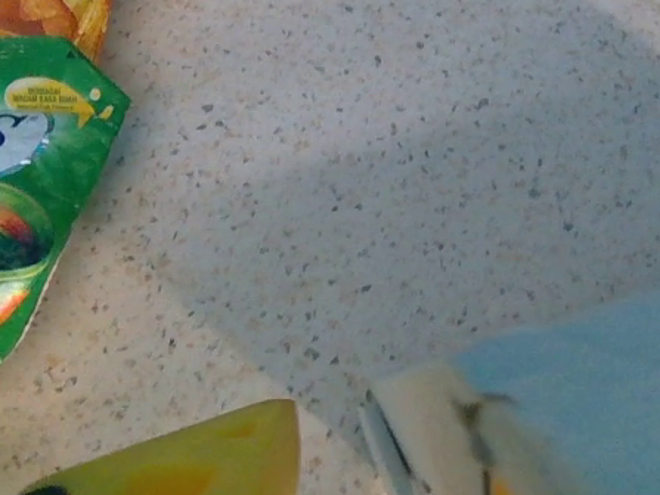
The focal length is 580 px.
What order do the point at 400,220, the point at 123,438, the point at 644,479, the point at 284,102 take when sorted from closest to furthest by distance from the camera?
the point at 644,479
the point at 123,438
the point at 400,220
the point at 284,102

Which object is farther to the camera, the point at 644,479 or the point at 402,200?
the point at 402,200

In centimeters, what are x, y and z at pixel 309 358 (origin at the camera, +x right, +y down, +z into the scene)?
(-0.6, 3.5, 18.6)

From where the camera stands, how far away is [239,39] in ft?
0.792

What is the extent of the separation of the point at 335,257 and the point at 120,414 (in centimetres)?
8.3

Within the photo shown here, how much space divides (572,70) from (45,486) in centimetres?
23.7

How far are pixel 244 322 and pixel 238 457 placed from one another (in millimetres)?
119

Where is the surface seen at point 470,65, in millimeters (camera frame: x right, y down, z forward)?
(59, -76, 235)

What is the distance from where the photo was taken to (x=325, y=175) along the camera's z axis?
0.214 metres

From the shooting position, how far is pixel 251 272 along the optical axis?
0.199m

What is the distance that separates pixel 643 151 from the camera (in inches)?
8.52

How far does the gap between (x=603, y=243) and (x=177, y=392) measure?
0.503 ft

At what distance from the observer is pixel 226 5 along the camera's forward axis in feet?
0.819

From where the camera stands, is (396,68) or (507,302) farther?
(396,68)

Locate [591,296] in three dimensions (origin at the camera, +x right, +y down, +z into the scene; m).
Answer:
(0.090, 0.017, 0.192)

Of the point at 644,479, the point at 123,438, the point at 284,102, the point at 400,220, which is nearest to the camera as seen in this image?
the point at 644,479

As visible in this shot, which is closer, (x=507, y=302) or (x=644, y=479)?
(x=644, y=479)

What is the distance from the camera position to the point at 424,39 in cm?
24.1

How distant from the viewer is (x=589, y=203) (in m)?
0.207

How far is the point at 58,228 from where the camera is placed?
176 millimetres

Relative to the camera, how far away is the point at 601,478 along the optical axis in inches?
2.68

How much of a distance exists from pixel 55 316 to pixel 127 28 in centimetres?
12.5

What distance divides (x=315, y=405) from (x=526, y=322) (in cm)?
7.4
